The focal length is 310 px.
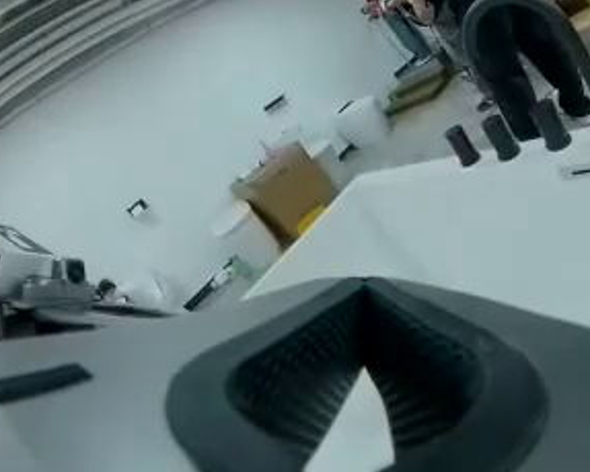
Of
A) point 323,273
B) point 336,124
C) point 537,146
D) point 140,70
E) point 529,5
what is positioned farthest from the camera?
point 336,124

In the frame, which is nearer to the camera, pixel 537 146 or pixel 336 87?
pixel 537 146

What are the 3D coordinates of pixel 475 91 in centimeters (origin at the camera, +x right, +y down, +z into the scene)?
(141.8, -108.0, 196.7)

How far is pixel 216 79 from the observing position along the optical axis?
279.7 cm

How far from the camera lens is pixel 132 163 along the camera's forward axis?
2.703m

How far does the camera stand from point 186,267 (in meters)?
2.969

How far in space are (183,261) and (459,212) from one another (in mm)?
2717

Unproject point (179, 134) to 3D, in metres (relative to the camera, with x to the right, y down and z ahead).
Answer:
(-1.101, -0.886, 2.786)

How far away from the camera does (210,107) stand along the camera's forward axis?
2.831 metres

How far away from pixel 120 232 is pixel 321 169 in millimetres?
1869

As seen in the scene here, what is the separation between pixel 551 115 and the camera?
0.346m

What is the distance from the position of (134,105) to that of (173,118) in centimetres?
38.0

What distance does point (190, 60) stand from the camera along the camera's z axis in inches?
105.71

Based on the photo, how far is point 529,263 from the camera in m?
0.547

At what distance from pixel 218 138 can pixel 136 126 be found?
767 millimetres

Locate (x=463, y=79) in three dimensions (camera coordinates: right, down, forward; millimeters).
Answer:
(1555, -1397, 2319)

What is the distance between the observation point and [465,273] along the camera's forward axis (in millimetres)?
748

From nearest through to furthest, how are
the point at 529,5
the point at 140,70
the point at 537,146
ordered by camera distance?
the point at 529,5 < the point at 537,146 < the point at 140,70

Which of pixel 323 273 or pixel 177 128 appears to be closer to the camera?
pixel 323 273

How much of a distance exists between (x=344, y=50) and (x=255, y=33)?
41.90 inches

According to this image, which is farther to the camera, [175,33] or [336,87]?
[336,87]

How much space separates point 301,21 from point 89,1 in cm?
216.1

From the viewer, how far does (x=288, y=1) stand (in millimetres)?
2835
